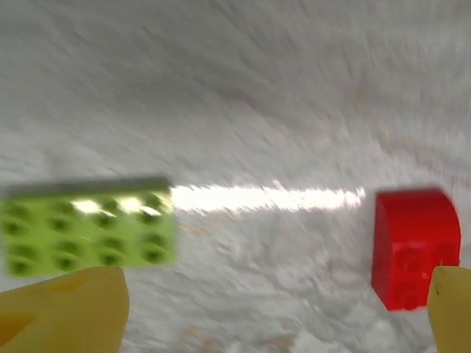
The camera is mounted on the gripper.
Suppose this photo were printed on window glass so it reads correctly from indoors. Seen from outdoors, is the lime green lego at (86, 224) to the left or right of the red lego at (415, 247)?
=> right
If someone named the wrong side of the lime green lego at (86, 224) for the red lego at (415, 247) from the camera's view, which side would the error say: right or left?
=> left
